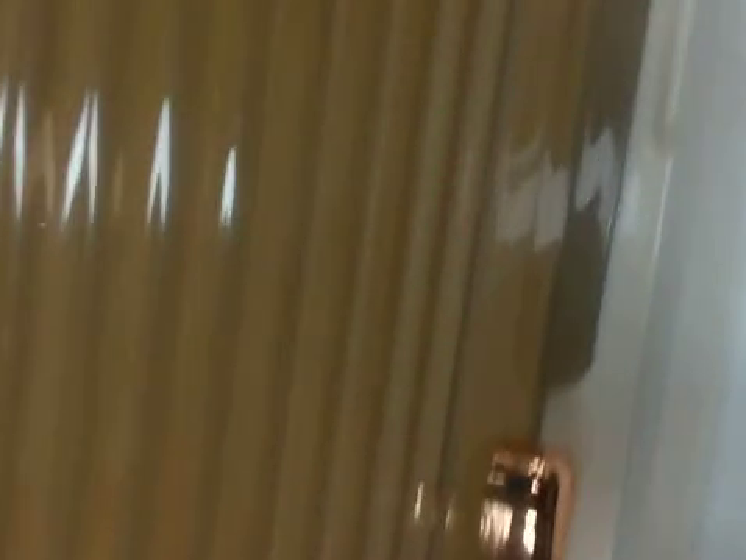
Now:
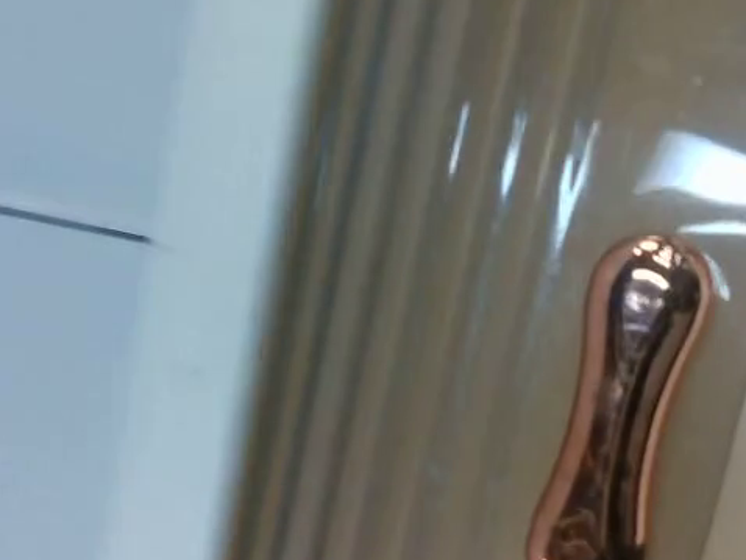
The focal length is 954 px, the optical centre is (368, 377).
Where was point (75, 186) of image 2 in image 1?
out of view
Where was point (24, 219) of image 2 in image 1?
out of view
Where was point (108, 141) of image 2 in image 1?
out of view
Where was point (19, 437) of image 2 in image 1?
out of view
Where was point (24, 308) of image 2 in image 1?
out of view
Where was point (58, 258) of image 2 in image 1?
out of view
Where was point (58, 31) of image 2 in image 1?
out of view
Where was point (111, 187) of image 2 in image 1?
out of view
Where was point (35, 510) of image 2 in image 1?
out of view
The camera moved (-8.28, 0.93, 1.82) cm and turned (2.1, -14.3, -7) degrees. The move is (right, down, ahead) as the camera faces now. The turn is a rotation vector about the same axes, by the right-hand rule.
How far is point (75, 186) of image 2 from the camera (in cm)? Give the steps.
Same point in image 1: out of view, so can't triangulate
Depth by eye ≈ 39.9 cm
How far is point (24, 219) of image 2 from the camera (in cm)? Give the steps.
Same point in image 1: out of view, so can't triangulate
Depth by eye ≈ 39.0 cm
